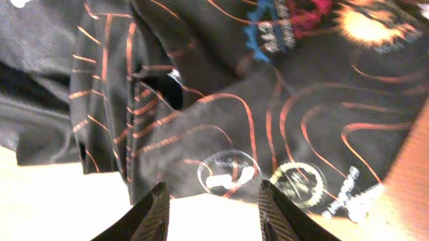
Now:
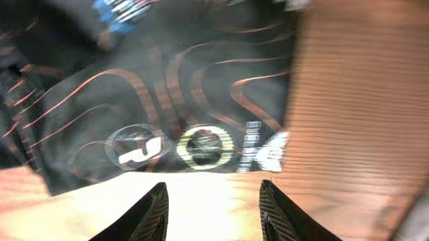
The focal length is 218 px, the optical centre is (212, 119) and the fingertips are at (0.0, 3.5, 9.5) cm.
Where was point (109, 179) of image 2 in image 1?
[185, 197]
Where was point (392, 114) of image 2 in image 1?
out of view
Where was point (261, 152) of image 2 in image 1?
[354, 201]
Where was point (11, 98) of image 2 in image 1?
[131, 105]
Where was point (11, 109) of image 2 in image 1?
[129, 114]
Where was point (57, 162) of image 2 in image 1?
[148, 174]
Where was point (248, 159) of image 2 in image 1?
[338, 205]
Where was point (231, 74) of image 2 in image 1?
[345, 118]
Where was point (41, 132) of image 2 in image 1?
[145, 142]
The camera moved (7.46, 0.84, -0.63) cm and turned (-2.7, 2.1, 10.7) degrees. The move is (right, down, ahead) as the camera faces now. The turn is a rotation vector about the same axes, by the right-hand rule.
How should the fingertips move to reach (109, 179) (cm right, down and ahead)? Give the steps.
In image 1: (185, 197)
Lens distortion: small
With the camera's turn undone = (185, 197) rotated by (2.7, -2.1, -10.7) degrees = (191, 190)
Parallax in x = 191 − 109 = 82 px
Pixels from centre = 191 − 212 = -21 px
Depth = (focal length × move right − pixels from centre × move ahead) / parallax = (218 × 7.46 − (-21) × (-0.63)) / 82 = (1626.28 − 13.23) / 82 = 1613.05 / 82 = 19.7 cm
Right of the camera = (x − centre x) × depth / focal length = (109 − 212) × 19.7 / 218 = -9.3 cm
Down from the camera = (y − centre y) × depth / focal length = (179 − 119) × 19.7 / 218 = 5.4 cm
Offset = (right, down, depth) − fingertips = (-9.3, 5.4, 19.7) − (0.0, 3.5, 9.5) = (-9.3, 1.9, 10.2) cm
Between the fingers? no
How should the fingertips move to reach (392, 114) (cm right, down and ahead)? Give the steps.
In image 1: out of view, so can't triangulate
Depth by eye ≈ 19.6 cm
Right of the camera ≈ 16.4 cm
Down from the camera ≈ -0.4 cm
Offset = (right, down, depth) − fingertips = (16.4, -0.4, 19.6) − (0.0, 3.5, 9.5) = (16.4, -3.9, 10.1) cm
Between the fingers? no
